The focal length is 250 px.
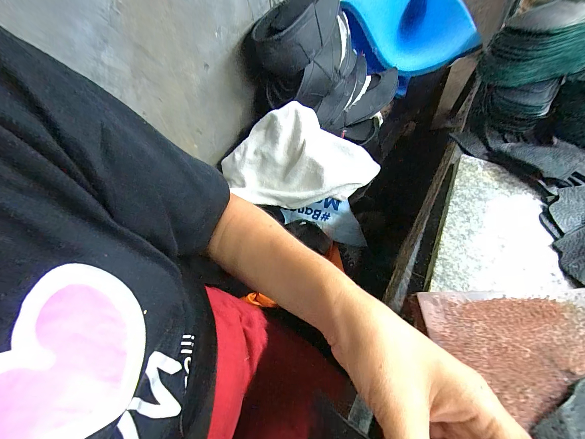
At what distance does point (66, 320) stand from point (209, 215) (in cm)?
14.2

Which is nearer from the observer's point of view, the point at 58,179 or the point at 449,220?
the point at 58,179

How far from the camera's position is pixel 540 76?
0.367m

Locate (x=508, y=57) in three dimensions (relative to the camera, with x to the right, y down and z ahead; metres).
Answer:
(0.303, -0.228, 0.356)

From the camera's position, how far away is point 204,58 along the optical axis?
50.6cm

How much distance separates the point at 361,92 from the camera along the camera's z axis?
703 mm

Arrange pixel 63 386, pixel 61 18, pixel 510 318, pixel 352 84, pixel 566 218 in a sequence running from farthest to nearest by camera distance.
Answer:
pixel 352 84
pixel 61 18
pixel 566 218
pixel 510 318
pixel 63 386

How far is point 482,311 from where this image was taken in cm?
22.4

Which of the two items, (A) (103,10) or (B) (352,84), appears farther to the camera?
(B) (352,84)

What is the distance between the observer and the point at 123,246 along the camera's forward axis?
0.191 meters

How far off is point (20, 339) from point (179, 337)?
0.362ft

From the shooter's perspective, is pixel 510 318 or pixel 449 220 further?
pixel 449 220

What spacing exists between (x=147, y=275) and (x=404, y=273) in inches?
10.25

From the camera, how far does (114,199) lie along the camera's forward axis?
0.580ft

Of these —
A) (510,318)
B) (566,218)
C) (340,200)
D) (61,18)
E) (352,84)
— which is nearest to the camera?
(510,318)

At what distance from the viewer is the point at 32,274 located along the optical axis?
0.144 meters

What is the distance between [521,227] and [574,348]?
0.449ft

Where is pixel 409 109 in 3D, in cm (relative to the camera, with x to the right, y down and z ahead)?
(39.3, -36.9, 85.4)

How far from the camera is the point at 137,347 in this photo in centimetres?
19.3

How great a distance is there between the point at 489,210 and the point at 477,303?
139 mm

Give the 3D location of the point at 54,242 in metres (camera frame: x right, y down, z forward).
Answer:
(-0.142, 0.013, 0.151)

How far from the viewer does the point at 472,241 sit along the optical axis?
287 mm

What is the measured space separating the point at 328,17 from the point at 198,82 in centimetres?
34.1
